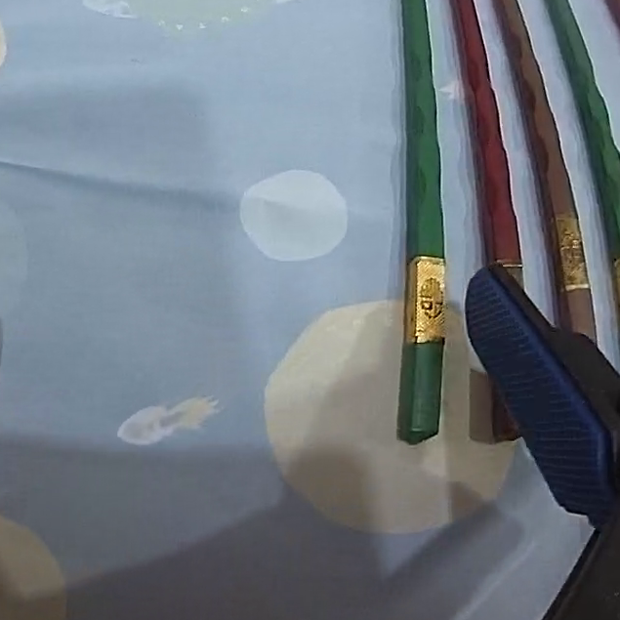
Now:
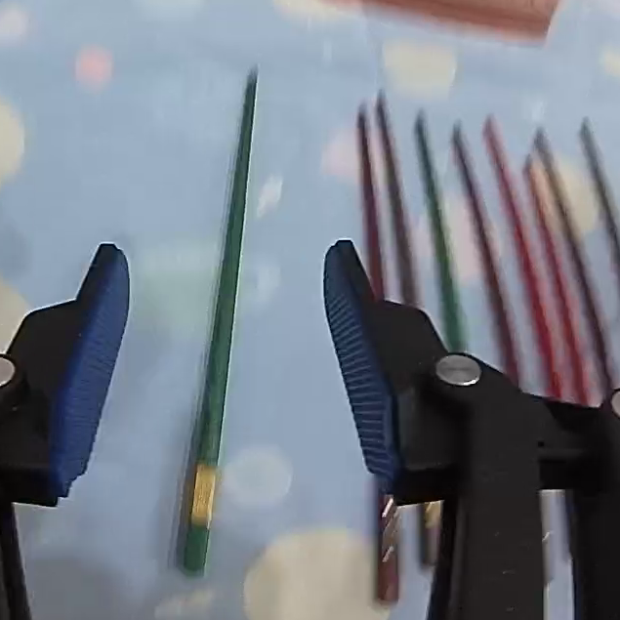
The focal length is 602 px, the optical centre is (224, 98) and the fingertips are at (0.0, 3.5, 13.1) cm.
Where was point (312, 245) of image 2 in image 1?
out of view
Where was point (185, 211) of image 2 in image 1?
out of view
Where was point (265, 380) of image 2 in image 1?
[308, 83]
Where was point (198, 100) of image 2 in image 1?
out of view
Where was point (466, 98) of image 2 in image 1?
out of view
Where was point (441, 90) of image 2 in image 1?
out of view
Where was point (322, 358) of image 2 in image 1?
[388, 57]
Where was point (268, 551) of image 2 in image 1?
[306, 332]
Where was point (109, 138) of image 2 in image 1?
out of view
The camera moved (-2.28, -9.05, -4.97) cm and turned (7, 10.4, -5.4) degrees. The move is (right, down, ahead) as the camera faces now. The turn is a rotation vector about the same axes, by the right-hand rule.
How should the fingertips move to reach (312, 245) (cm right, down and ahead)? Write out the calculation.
Match in image 1: out of view, so can't triangulate
Estimated depth ≈ 25.5 cm
Right of the camera ≈ 3.9 cm
Down from the camera ≈ 6.4 cm
Offset = (right, down, depth) - fingertips = (3.9, 6.4, 25.5) - (0.0, 3.5, 13.1) = (3.9, 2.9, 12.4) cm
Between the fingers? no
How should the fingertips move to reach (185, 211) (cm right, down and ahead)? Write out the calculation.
Match in image 1: out of view, so can't triangulate
Estimated depth ≈ 25.8 cm
Right of the camera = (x - centre x) × depth / focal length = (185 - 224) × 25.8 / 602 = -1.7 cm
Down from the camera = (y - centre y) × depth / focal length = (211 - 98) × 25.8 / 602 = 4.8 cm
Offset = (right, down, depth) - fingertips = (-1.7, 4.8, 25.8) - (0.0, 3.5, 13.1) = (-1.7, 1.3, 12.7) cm
Between the fingers? no
